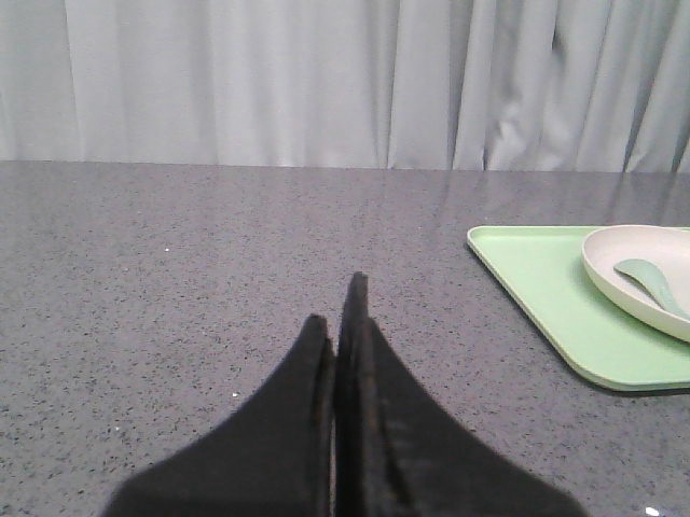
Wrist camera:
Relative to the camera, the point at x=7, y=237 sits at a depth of 529mm.
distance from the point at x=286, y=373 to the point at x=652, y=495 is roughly 303mm
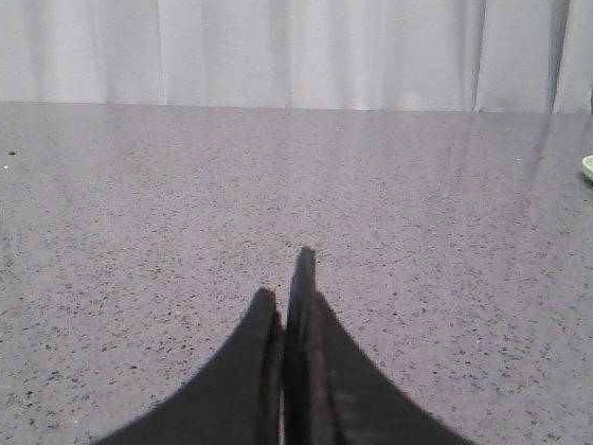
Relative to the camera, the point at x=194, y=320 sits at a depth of 271mm.
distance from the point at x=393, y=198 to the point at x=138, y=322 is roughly 240mm
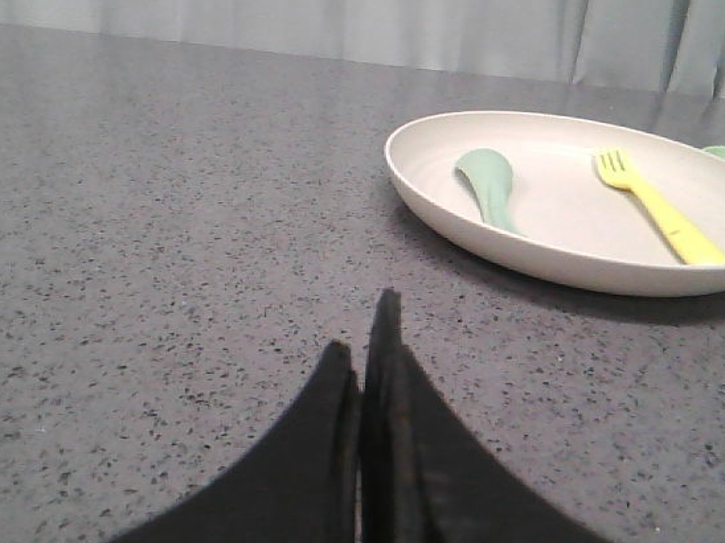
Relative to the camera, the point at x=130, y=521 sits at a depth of 178mm.
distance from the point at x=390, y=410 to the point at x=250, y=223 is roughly 254mm
